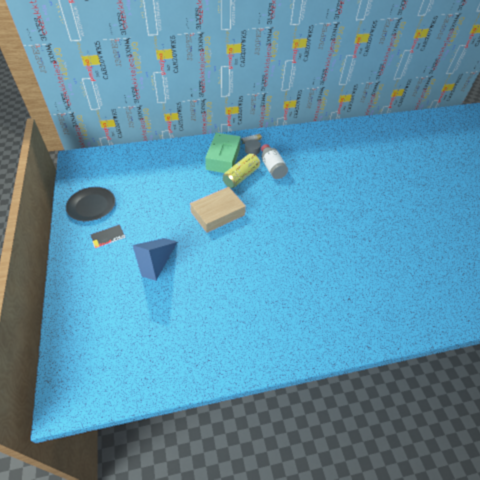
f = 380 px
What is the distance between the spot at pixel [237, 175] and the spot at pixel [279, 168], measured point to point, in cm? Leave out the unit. 13.7
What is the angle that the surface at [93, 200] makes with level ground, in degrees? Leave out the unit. 0
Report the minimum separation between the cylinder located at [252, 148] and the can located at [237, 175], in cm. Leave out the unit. 4.7
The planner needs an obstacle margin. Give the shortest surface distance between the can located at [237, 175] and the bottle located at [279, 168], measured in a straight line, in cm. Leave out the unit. 1.7
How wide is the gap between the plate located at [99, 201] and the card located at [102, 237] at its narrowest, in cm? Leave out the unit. 3.7
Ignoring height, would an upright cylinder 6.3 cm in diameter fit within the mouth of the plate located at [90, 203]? yes
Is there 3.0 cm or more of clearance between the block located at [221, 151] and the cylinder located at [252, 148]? no
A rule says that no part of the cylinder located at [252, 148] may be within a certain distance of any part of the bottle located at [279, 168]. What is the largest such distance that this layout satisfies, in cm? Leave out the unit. 1.1
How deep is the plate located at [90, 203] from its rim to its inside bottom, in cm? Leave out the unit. 0.9
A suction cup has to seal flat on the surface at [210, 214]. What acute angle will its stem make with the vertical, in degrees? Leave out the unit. 1
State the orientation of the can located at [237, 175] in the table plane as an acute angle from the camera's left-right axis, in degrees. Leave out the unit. 51
